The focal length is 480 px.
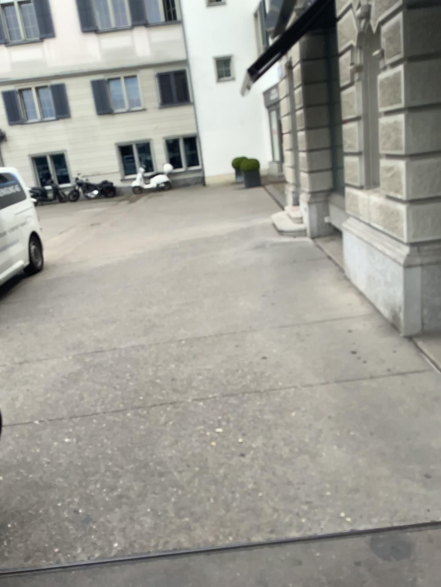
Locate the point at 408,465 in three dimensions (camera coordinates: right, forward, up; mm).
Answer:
(945, 2396, -892)

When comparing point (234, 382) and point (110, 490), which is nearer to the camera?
point (110, 490)

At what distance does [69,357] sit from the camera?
14.7ft

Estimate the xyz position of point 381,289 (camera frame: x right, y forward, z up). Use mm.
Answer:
(1431, 4246, -16)

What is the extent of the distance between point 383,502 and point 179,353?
233 centimetres

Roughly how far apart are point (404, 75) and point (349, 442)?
2478mm

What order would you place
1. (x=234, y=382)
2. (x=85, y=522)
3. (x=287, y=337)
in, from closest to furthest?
(x=85, y=522) → (x=234, y=382) → (x=287, y=337)

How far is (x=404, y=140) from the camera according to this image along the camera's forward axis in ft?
11.1

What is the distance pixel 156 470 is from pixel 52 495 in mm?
564

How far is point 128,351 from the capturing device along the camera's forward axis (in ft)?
14.5

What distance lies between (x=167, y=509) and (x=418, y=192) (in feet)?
8.73

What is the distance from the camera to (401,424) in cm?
273

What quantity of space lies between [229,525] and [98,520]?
0.66 m

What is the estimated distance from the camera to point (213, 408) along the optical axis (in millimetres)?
3213

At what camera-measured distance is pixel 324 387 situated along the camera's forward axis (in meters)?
3.27

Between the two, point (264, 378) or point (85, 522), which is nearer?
point (85, 522)

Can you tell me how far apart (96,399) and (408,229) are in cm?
262

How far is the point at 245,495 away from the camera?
238 centimetres

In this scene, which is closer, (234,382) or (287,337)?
(234,382)

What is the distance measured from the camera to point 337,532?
2064 millimetres

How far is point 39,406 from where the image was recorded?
142 inches

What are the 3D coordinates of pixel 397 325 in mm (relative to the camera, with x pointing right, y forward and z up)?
(1439, 3883, -312)

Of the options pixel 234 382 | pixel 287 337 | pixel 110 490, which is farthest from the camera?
pixel 287 337
